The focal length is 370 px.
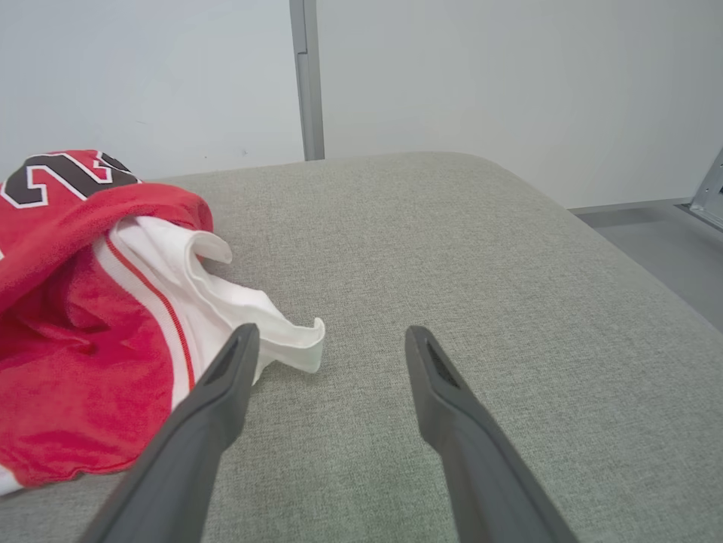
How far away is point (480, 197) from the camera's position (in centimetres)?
36.0

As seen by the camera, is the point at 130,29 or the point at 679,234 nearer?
the point at 130,29

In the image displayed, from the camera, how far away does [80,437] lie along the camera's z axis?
14.9 centimetres

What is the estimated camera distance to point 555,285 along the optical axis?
26.2 cm

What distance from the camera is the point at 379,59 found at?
24.69 inches

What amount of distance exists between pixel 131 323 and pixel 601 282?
0.30 m

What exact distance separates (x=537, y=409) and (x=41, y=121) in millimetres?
720

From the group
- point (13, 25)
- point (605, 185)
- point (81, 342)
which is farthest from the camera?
point (605, 185)

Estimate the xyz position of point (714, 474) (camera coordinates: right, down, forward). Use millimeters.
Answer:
(157, 90, 168)

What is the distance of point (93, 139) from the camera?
539 millimetres

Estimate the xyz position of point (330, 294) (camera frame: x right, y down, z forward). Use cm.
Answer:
(-2.0, 1.5, 23.8)

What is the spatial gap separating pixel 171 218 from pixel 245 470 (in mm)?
127

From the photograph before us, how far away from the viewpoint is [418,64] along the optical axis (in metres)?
0.65

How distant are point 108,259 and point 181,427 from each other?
14.2cm

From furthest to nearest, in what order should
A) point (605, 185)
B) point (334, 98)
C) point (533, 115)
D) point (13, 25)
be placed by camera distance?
point (605, 185) → point (533, 115) → point (334, 98) → point (13, 25)

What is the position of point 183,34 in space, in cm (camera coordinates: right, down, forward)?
(-25.3, -33.9, 49.5)

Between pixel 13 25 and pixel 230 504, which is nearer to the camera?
pixel 230 504

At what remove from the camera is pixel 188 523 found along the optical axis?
0.198 ft

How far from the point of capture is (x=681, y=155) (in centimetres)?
92.1

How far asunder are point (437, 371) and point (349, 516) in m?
0.10

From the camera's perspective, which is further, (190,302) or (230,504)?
(190,302)

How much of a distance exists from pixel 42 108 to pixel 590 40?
3.082 feet

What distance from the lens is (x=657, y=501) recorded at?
0.521 ft
